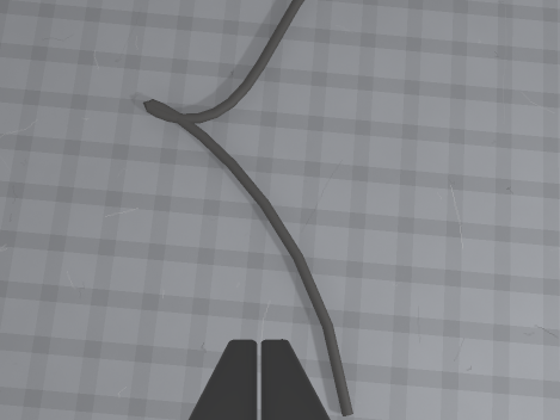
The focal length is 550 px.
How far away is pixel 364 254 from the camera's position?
322 millimetres

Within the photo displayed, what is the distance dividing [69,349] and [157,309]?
0.171 ft

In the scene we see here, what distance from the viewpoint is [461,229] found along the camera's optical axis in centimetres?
32.7

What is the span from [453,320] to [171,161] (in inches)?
7.37

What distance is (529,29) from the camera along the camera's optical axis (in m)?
0.352

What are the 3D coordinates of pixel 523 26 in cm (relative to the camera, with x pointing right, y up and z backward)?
(15.3, 11.5, -35.2)

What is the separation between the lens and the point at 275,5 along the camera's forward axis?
1.140ft

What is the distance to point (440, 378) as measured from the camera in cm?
31.1

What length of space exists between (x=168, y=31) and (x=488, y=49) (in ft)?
0.654

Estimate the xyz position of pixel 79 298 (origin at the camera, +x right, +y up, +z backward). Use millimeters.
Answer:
(-113, -50, -310)

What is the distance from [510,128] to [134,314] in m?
0.249

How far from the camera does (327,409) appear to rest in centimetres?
30.6

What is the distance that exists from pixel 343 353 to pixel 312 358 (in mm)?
18

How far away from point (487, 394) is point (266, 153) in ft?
0.608

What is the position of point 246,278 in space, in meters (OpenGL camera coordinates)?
(-0.019, -0.039, -0.316)

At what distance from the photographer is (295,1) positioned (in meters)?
0.342

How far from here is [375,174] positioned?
1.085 feet

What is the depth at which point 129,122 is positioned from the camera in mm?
330
